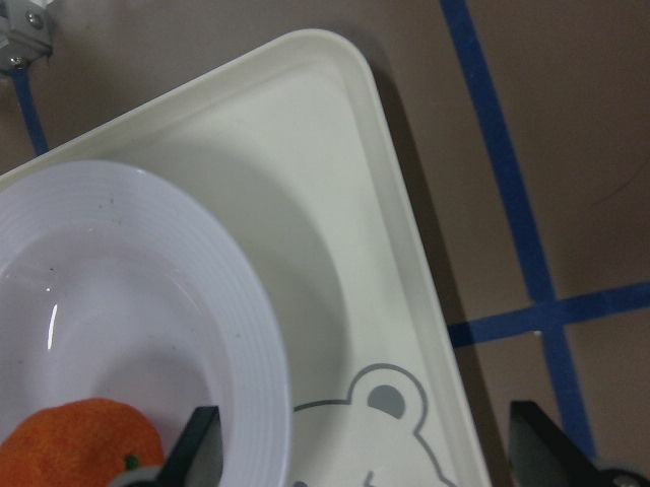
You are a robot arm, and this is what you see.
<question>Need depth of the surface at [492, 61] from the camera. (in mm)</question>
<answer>Somewhere near 195 mm.</answer>
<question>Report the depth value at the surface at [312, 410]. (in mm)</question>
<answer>The camera is 221 mm from the surface at [312, 410].</answer>
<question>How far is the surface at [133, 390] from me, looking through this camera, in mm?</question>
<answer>Depth: 253 mm.</answer>
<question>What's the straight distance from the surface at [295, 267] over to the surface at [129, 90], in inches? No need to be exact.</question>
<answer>Roughly 5 in.</answer>
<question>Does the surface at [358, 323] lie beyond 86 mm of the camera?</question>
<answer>yes</answer>
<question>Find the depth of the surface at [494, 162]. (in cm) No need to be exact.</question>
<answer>Approximately 20 cm.</answer>
